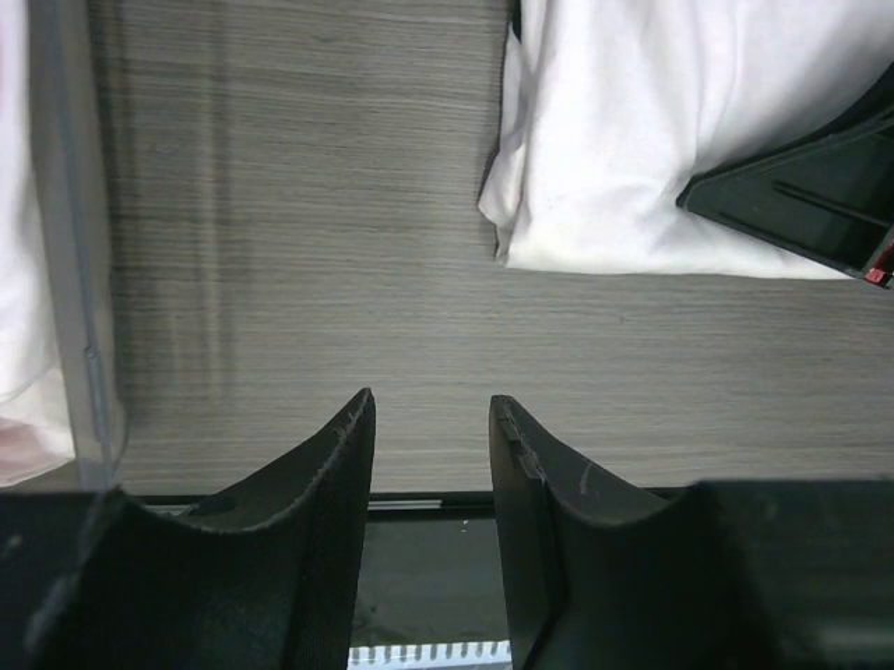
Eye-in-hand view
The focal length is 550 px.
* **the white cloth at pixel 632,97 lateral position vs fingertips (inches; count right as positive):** 3.4
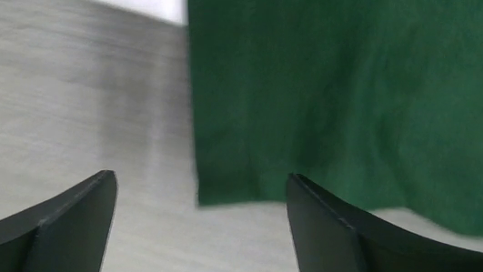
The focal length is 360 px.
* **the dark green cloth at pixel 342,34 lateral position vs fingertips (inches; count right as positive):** 2.1
